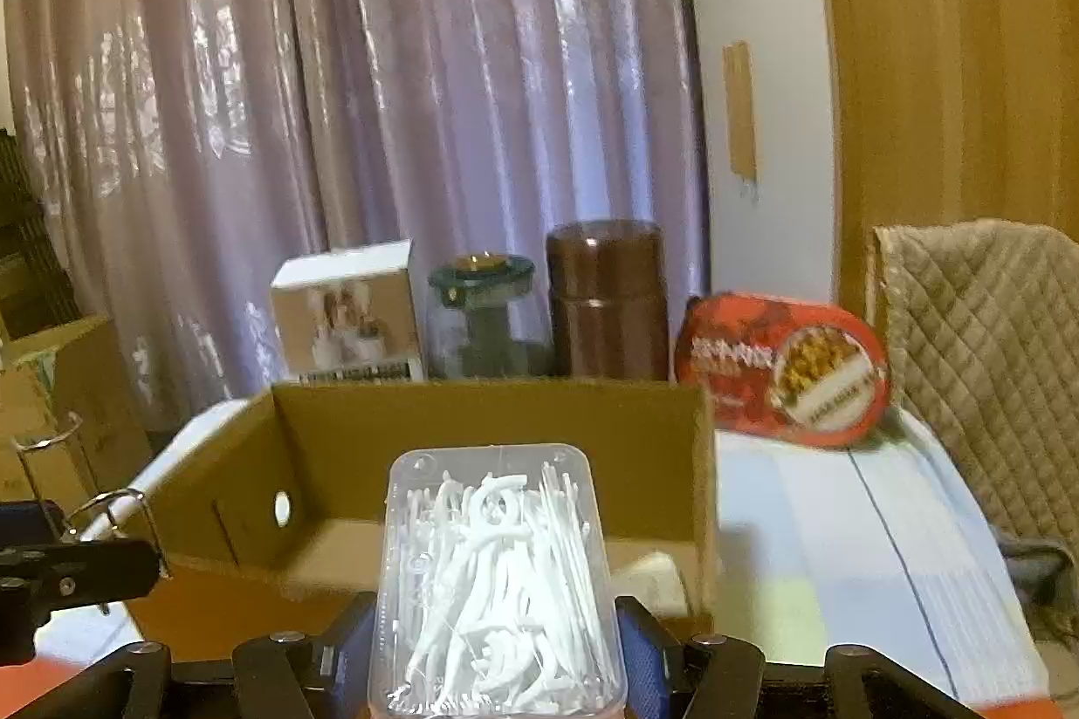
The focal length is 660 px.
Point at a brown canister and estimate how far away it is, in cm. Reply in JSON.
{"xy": [602, 264], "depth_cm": 54.7}
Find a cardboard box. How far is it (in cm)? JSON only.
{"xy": [59, 371], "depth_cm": 100.6}
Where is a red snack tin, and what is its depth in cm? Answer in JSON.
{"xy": [786, 371], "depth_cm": 54.7}
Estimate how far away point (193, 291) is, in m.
1.597
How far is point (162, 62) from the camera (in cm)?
129.0
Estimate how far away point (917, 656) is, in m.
0.331
